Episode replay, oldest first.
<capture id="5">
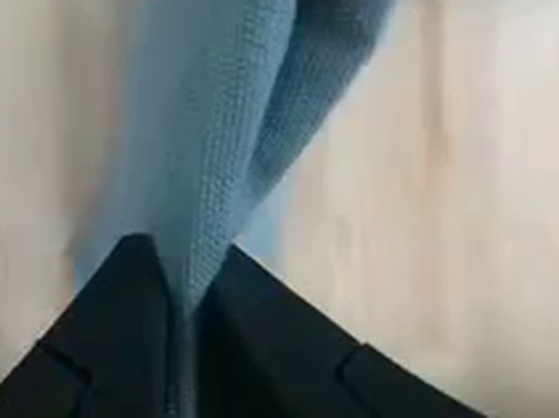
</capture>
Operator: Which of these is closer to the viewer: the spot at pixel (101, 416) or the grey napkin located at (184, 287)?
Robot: spot at pixel (101, 416)
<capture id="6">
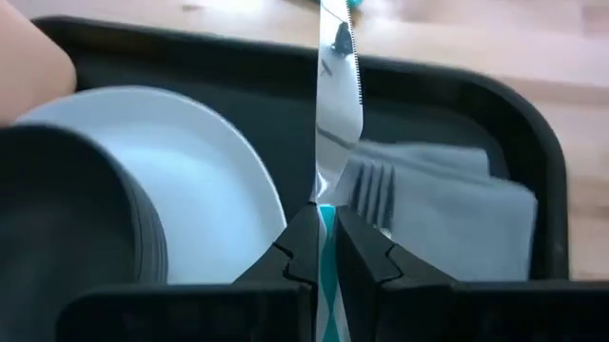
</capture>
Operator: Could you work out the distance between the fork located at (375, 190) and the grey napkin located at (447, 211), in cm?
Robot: 4.7
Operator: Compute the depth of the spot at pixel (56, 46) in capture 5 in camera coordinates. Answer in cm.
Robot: 30.7
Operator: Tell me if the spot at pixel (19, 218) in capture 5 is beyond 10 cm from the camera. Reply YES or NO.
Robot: YES
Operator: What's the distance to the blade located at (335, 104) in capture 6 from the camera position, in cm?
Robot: 10.8
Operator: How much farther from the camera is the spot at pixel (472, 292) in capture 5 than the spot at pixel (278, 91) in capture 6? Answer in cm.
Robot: 9.4
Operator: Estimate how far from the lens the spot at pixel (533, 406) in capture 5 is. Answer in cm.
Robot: 35.6
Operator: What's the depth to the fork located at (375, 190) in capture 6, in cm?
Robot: 20.4
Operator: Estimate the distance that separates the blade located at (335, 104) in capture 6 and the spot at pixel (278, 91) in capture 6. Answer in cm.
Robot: 14.3
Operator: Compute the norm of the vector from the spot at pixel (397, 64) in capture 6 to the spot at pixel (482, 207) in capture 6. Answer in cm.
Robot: 10.9
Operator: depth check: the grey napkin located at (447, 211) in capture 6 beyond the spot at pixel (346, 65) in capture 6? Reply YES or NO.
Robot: YES
